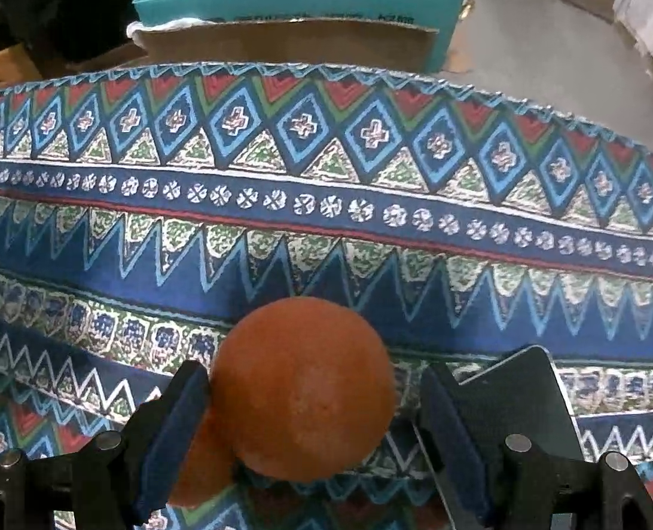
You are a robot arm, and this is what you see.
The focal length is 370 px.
> distance from camera to the surface at x=439, y=370? Use a full sentence.
The surface at x=439, y=370 has a depth from the camera of 10.4 cm.
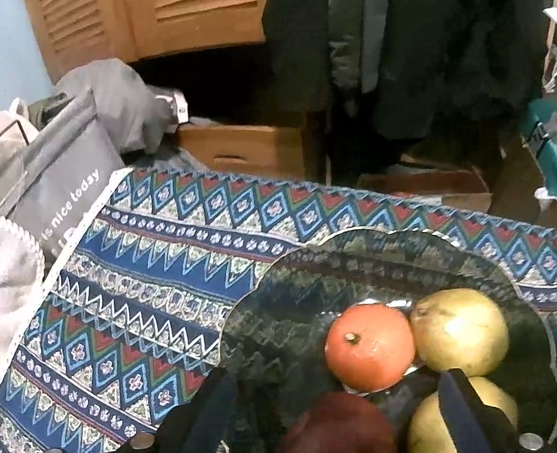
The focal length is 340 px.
> distance from camera to the surface at x=521, y=251? Use a full sentence.
The surface at x=521, y=251 has a depth from the camera of 27.2 cm.
